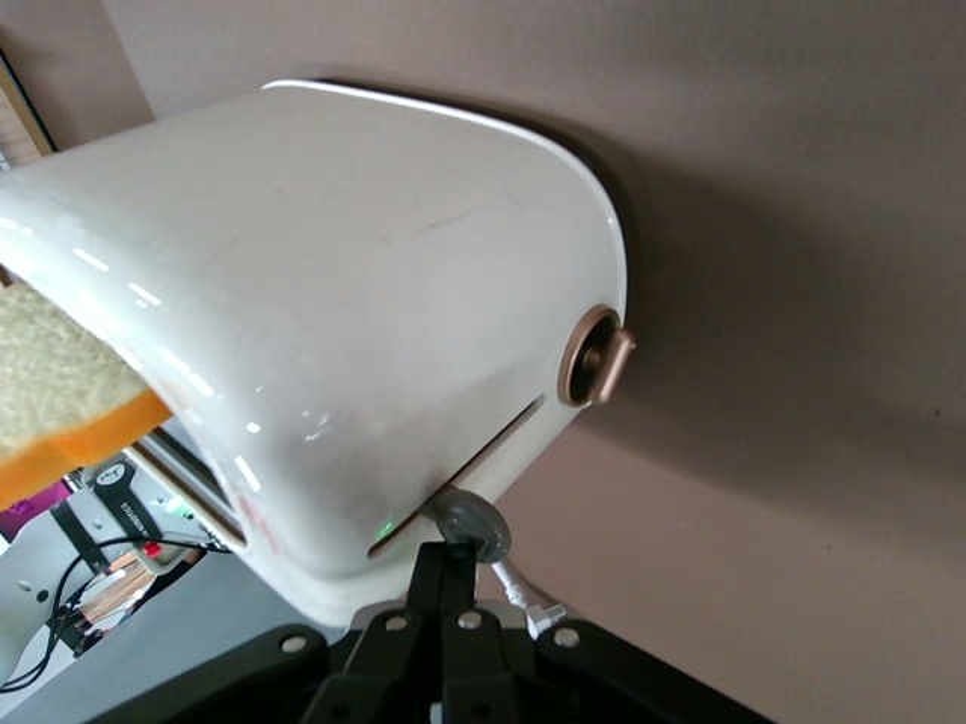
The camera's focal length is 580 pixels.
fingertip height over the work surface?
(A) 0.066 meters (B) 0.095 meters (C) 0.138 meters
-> (C)
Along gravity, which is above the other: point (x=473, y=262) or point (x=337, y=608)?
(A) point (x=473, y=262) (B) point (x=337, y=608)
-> (B)
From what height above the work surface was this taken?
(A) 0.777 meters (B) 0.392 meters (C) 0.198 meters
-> (C)
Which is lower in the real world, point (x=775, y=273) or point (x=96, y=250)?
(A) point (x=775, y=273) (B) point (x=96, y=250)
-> (A)
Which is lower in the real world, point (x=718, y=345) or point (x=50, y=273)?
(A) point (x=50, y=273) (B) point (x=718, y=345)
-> (B)
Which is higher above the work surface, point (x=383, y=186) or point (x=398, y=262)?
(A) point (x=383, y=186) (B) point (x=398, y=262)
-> (B)
